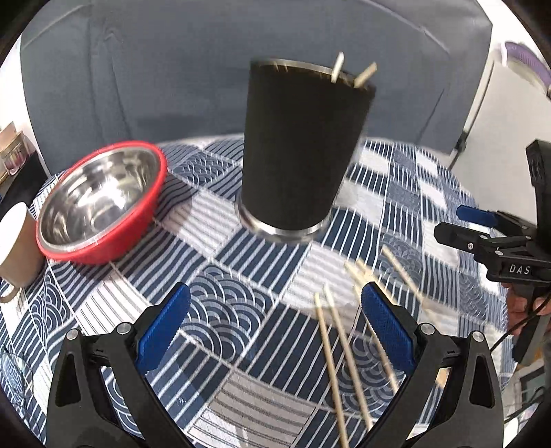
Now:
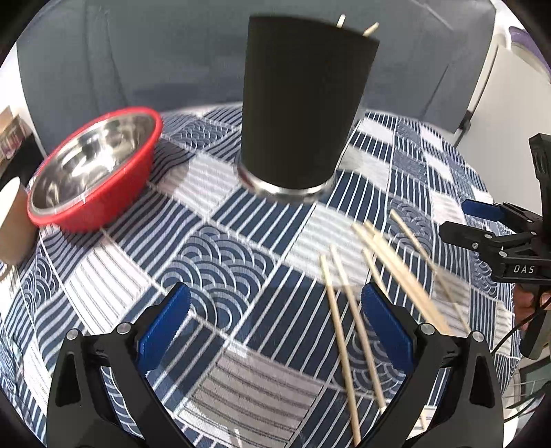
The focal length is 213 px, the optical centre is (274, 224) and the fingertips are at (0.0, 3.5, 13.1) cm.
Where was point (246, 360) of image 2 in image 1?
[248, 385]
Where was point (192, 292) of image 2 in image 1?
[199, 327]
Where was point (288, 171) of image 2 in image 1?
[286, 213]
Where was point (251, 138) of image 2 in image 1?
[251, 182]
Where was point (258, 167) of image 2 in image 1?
[257, 209]
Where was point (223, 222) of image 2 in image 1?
[226, 263]
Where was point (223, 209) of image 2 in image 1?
[226, 249]
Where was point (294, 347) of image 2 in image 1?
[290, 375]
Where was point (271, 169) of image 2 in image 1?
[269, 210]
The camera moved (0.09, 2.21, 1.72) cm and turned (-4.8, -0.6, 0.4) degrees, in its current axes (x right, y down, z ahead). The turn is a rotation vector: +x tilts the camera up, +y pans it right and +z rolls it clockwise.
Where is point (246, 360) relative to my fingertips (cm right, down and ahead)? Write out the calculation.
Same point in image 1: (248, 385)
Lens distortion: too large to triangulate
Estimated depth ≈ 12.0 cm
Right of the camera ≈ -1.9 cm
Down from the camera ≈ 9.0 cm
Offset = (right, down, depth) − fingertips = (-1.9, 9.0, 12.0) − (0.0, 3.5, 13.1) = (-1.9, 5.5, -1.1) cm
Would the fingertips close on that exact spot? no
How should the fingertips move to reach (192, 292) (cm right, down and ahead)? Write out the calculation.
Same point in image 1: (199, 327)
Lens distortion: too large to triangulate
Estimated depth ≈ 14.4 cm
Right of the camera ≈ -6.1 cm
Down from the camera ≈ 5.0 cm
Offset = (right, down, depth) − fingertips = (-6.1, 5.0, 14.4) − (0.0, 3.5, 13.1) = (-6.1, 1.5, 1.3) cm
Would the fingertips close on that exact spot? no
